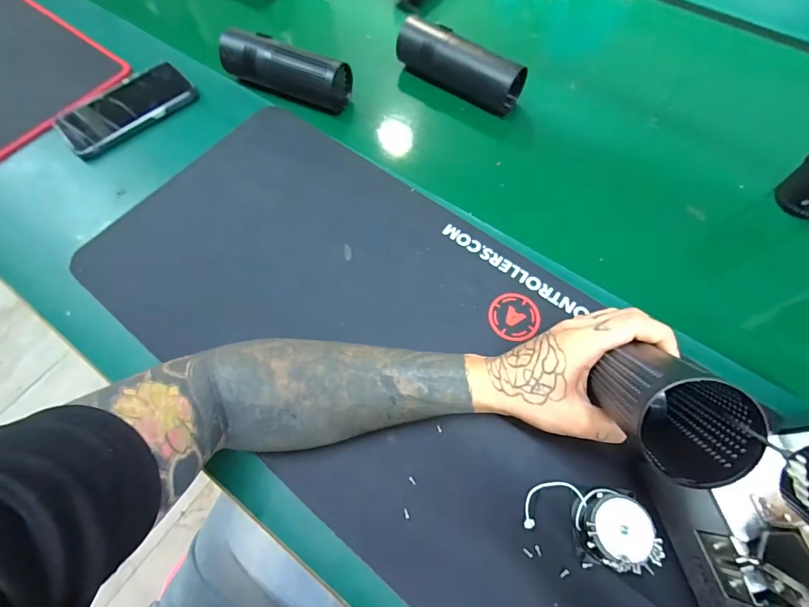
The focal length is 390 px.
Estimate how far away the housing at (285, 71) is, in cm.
50.8
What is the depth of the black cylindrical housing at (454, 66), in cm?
50.0
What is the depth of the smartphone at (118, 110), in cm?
51.3
